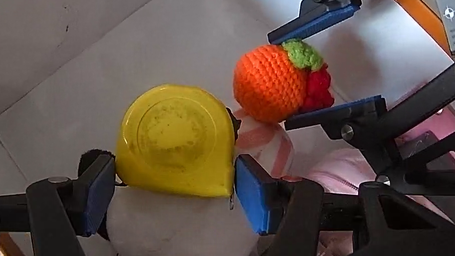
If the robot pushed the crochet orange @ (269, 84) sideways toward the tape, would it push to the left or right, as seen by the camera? Left.
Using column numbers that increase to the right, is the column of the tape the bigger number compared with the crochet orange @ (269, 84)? No.
